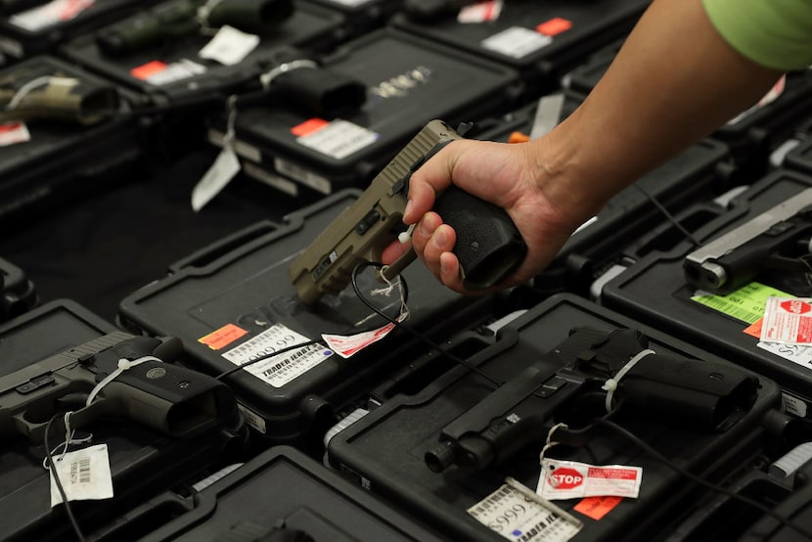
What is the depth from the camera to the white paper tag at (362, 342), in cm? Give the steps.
Edge pixels: (321, 337), (395, 325)
Actual span across the line of sight ≈ 6.0 cm
Span in the image = sqrt((395 - 321)^2 + (337 - 325)^2) = 75 px
Focal length ≈ 1910 px
Distance from the camera = focal length * actual span / span in the image = 1910 * 6.0 / 75 = 152.8 cm
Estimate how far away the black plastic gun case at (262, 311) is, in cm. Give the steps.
Edge pixels: (120, 316), (486, 302)
Actual span across the line of sight ≈ 30.6 cm
Span in the image = sqrt((486 - 120)^2 + (316 - 302)^2) = 366 px
Distance from the camera = focal length * actual span / span in the image = 1910 * 30.6 / 366 = 159.7 cm
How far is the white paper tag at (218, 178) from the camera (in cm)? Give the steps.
Edge pixels: (235, 153), (193, 210)
Actual span across the line of sight ≈ 7.1 cm
Span in the image = sqrt((235 - 193)^2 + (210 - 153)^2) = 71 px
Distance from the camera = focal length * actual span / span in the image = 1910 * 7.1 / 71 = 191.0 cm
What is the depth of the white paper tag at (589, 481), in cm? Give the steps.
Edge pixels: (538, 478), (639, 489)
Actual span across the line of sight ≈ 7.3 cm
Span in the image = sqrt((639 - 538)^2 + (489 - 478)^2) = 102 px
Distance from the camera = focal length * actual span / span in the image = 1910 * 7.3 / 102 = 136.7 cm
